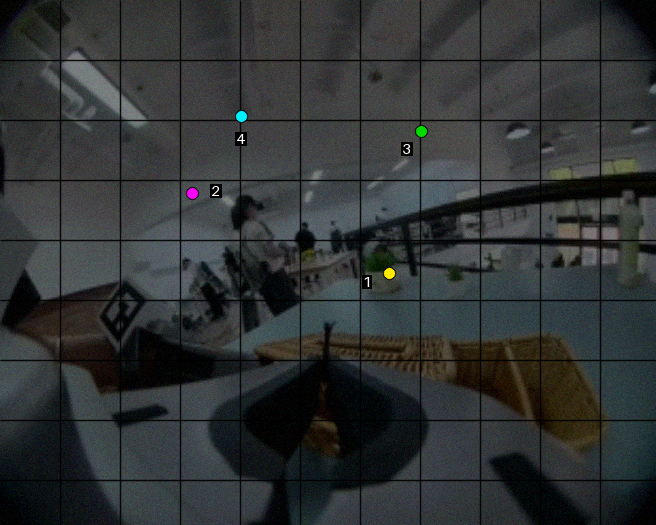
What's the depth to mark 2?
Approximately 2.14 metres.
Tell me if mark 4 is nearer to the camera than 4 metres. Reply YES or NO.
YES
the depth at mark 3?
Approximately 2.73 metres.
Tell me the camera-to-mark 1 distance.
Around 0.56 metres.
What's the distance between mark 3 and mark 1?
Around 3.77 metres.
